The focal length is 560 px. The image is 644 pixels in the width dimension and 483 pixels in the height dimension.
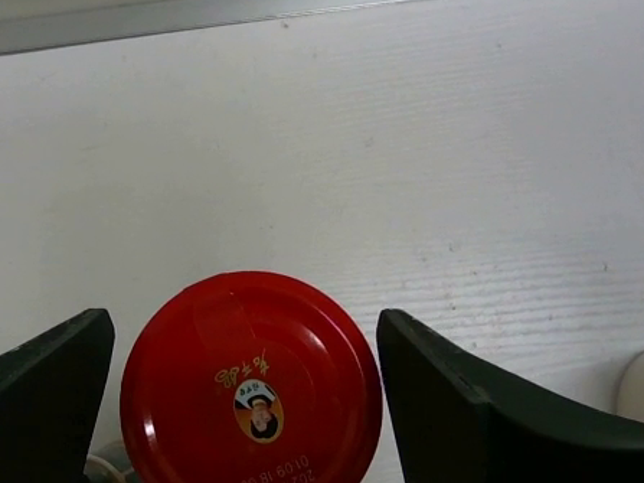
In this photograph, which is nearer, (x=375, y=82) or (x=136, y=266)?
(x=136, y=266)

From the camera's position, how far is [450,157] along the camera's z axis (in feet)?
0.993

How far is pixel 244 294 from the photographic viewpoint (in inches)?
5.62

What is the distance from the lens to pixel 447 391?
0.094m

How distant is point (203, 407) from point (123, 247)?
0.545 feet

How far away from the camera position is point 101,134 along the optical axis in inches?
11.59

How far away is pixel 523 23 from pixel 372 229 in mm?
147

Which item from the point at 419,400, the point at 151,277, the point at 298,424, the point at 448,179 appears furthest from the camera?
the point at 448,179

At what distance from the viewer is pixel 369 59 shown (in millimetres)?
315

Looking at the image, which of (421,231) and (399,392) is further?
(421,231)

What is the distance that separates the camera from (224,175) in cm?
29.3

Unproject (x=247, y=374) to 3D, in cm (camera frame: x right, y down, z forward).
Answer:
(-1.9, 3.3, 13.8)

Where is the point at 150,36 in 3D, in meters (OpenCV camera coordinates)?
(-0.097, -0.115, 0.310)

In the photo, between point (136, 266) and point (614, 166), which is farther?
point (614, 166)

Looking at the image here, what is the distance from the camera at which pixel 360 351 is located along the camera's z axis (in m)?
0.143

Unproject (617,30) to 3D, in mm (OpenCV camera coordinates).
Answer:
(160, -115, 328)

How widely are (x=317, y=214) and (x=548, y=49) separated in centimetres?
15.7

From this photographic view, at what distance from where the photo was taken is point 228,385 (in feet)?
0.450

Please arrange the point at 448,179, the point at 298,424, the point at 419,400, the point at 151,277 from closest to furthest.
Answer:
the point at 419,400, the point at 298,424, the point at 151,277, the point at 448,179

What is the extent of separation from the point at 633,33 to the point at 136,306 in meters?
0.304

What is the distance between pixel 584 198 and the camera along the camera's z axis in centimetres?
30.1

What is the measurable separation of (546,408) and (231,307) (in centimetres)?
8.1

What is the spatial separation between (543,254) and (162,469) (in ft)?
0.738
